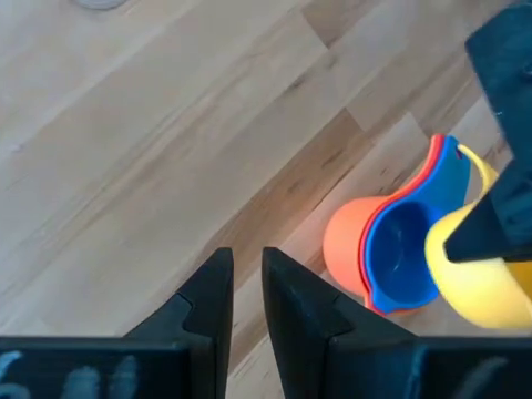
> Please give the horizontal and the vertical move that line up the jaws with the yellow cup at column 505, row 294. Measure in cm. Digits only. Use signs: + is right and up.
(12.9, -4.5)
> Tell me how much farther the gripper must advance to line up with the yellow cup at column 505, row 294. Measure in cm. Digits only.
5.0
